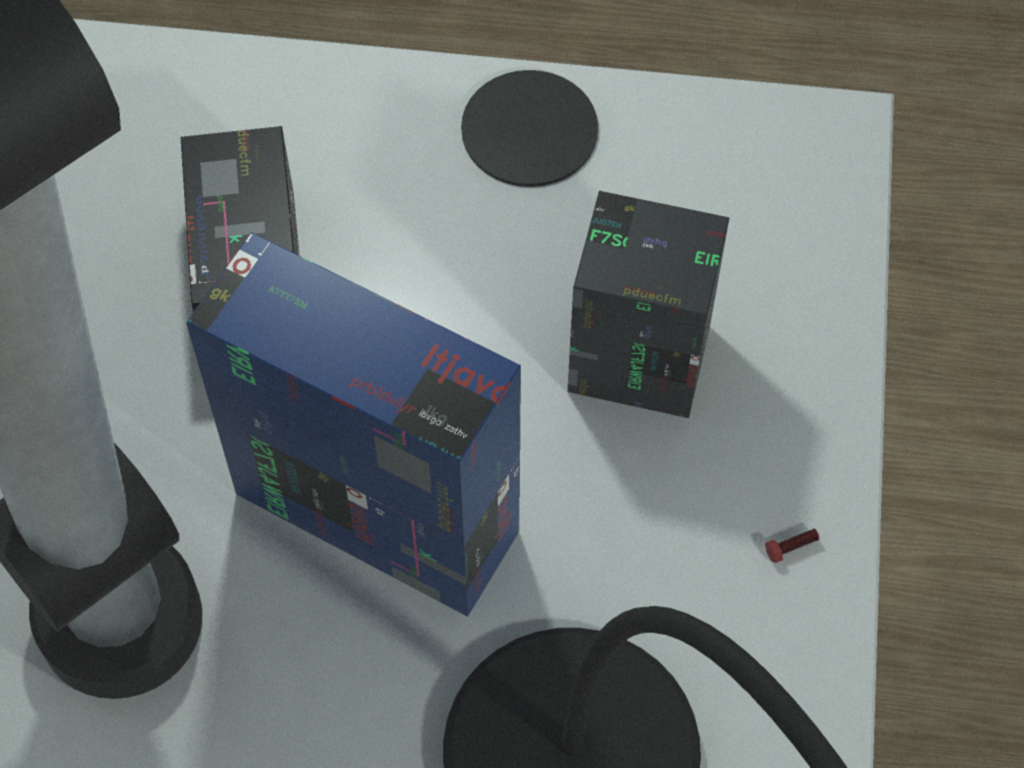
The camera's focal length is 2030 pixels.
distance from the bolt @ (790, 544) to the box @ (644, 303) is roughly 0.18m
Of the box @ (644, 303) and the spot at pixel (483, 18), nearest the camera position is the box @ (644, 303).
Comparing the spot at pixel (100, 46) and the spot at pixel (151, 612), the more distant object is the spot at pixel (100, 46).
The nearer to the camera, of the spot at pixel (618, 59) and the spot at pixel (120, 162), is the spot at pixel (120, 162).
